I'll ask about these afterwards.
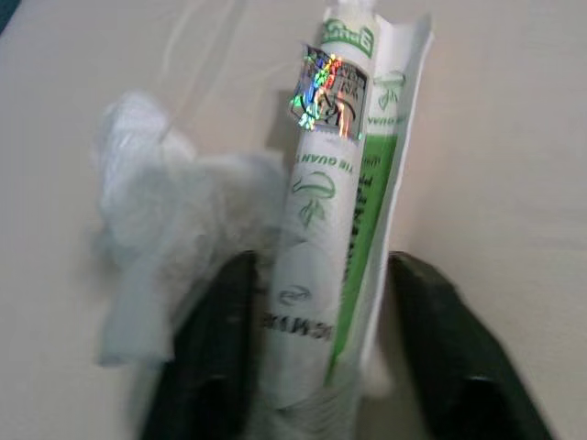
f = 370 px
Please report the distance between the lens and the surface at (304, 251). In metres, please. It's roughly 0.091 metres from the lens.
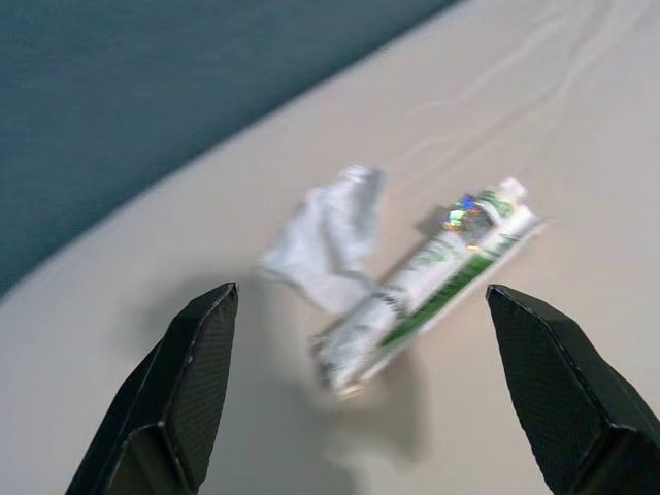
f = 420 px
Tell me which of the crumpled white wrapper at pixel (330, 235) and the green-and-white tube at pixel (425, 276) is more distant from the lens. The crumpled white wrapper is farther.
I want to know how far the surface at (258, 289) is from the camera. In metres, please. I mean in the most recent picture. About 0.219 metres.
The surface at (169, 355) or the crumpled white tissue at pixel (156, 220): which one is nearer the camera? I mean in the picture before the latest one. The surface at (169, 355), I think.
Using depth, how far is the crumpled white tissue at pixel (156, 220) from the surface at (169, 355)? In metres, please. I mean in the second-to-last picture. Looks like 0.046 metres.
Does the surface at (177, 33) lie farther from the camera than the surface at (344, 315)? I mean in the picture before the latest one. Yes.
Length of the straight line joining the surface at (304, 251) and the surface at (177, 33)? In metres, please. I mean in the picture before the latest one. About 0.140 metres apart.
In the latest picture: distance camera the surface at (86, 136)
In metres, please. Roughly 0.234 metres from the viewpoint.
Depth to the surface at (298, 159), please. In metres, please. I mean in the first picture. The surface at (298, 159) sits about 0.102 metres away.
